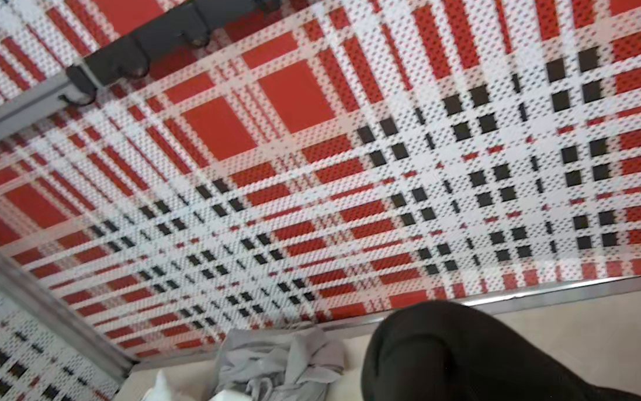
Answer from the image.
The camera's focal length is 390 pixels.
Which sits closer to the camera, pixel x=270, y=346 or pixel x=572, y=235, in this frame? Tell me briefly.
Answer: Pixel x=572, y=235 is closer to the camera.
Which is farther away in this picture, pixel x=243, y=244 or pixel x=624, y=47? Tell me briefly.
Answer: Pixel x=243, y=244 is the farther one.
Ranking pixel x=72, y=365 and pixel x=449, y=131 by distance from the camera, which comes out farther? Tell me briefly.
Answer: That would be pixel x=72, y=365.
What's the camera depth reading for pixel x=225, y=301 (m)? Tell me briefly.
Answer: Pixel x=225, y=301 sits about 0.754 meters away.
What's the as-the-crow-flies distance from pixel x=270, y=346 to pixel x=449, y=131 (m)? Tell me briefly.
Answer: Around 0.367 meters.
